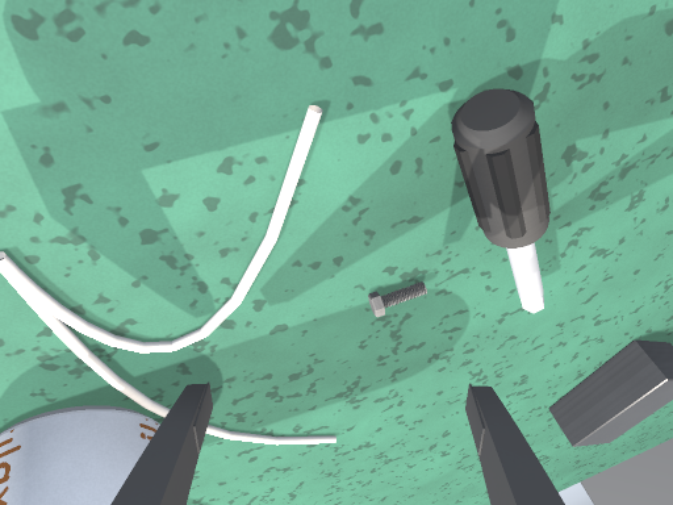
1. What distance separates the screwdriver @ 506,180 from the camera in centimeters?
13.6
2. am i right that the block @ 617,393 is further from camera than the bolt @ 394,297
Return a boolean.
true
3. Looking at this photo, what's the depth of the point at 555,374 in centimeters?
30.4
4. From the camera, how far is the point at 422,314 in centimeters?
21.2
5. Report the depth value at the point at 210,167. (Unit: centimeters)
13.1
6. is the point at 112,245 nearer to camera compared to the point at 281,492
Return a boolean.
true
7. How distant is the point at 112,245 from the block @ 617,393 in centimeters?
29.2
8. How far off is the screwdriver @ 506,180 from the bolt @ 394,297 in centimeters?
6.7
